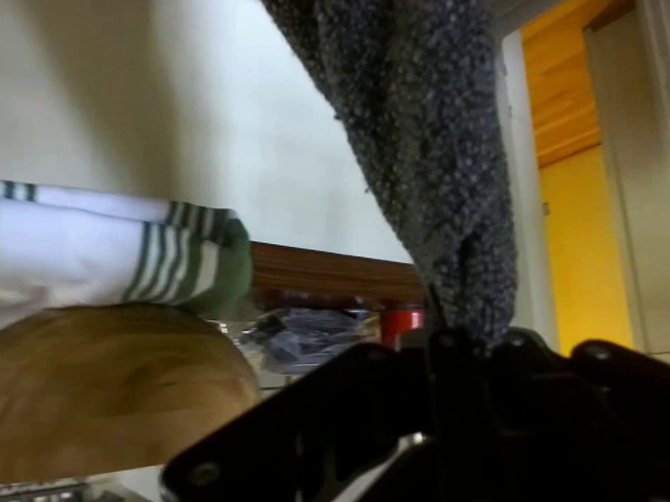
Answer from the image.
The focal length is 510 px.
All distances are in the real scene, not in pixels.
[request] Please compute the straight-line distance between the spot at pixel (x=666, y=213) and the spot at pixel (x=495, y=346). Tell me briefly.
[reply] Looks like 151.0 cm.
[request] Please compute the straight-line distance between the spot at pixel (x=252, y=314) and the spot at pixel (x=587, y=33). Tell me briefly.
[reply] Looks like 164.6 cm.
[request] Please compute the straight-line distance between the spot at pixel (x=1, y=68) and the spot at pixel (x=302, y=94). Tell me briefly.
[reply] Looks like 30.4 cm.
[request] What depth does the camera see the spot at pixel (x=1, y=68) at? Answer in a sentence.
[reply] It's about 43.8 cm away.
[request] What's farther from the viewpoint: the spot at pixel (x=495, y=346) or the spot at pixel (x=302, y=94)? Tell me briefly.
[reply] The spot at pixel (x=302, y=94), I'd say.
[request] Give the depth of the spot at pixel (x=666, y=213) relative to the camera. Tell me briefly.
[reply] About 135.5 cm from the camera.
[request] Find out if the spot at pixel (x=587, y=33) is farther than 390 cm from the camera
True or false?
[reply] false
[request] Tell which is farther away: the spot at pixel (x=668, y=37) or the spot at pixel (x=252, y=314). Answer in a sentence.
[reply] The spot at pixel (x=668, y=37) is deeper.
